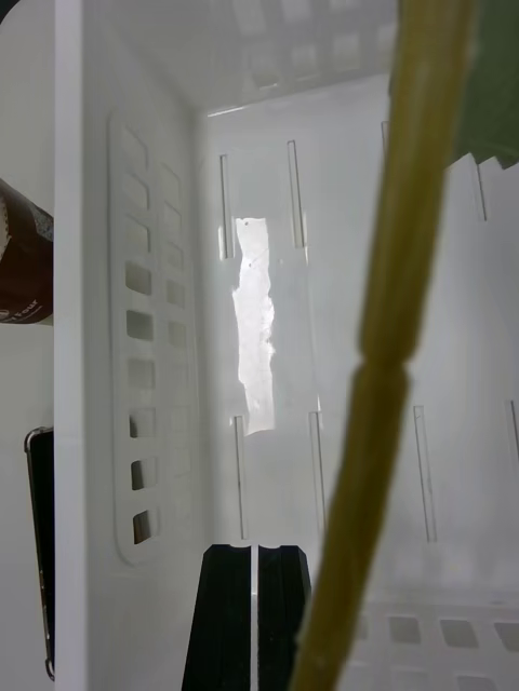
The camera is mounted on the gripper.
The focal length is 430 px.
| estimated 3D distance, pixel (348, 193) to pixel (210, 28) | 12.4 cm |
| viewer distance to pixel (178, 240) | 27.8 cm |
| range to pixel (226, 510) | 26.5 cm |
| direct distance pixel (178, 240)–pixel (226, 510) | 17.6 cm |
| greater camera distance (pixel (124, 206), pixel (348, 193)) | pixel (348, 193) |
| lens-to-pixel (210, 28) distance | 24.1 cm |
